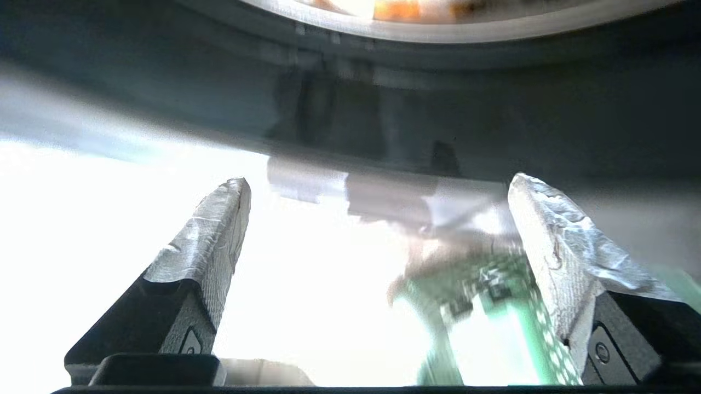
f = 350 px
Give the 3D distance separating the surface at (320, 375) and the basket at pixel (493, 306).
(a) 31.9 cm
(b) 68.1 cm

a

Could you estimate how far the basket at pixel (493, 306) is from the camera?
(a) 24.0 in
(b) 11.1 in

a

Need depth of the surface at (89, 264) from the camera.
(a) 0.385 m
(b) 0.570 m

b

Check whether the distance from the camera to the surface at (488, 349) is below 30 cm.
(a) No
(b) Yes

a

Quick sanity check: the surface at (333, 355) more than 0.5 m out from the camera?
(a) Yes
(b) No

a

